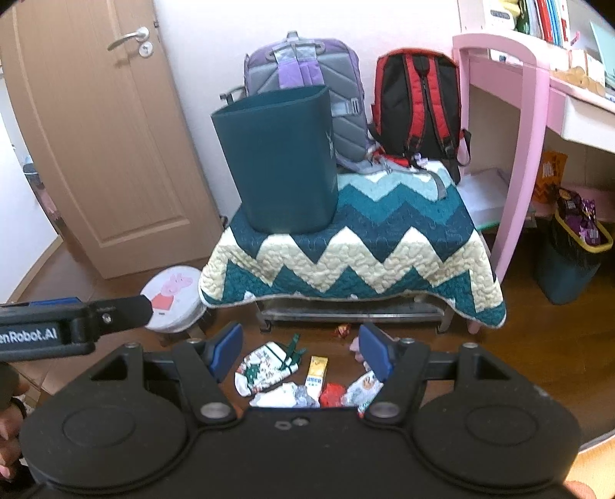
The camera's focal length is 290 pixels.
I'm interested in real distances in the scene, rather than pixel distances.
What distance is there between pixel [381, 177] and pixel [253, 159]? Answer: The distance is about 41.6 cm.
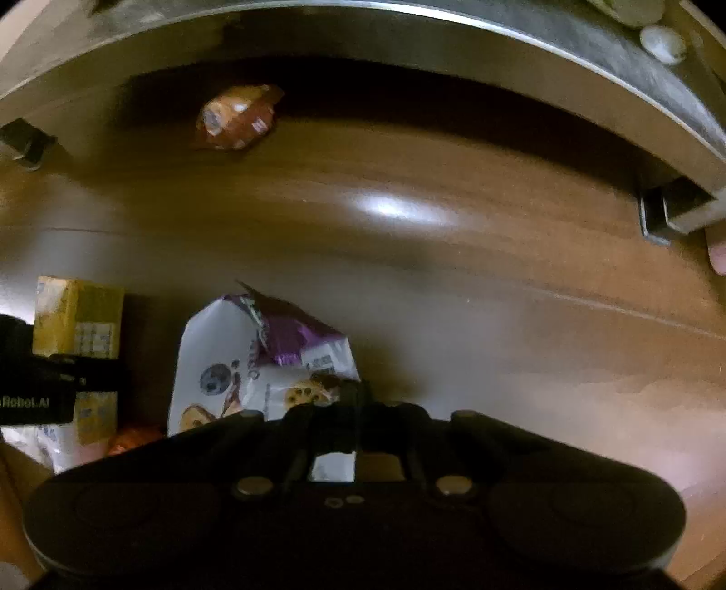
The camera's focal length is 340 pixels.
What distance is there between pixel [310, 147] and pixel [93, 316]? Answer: The distance is about 16.1 cm.
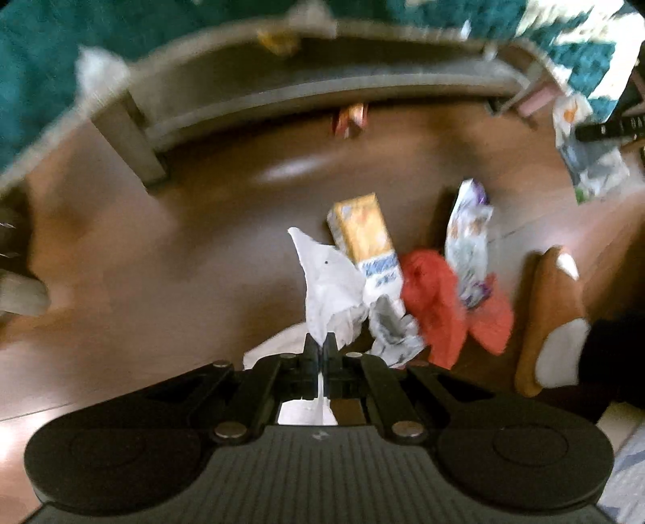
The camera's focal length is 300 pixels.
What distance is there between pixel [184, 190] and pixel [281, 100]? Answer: The distance is about 16.2 cm.
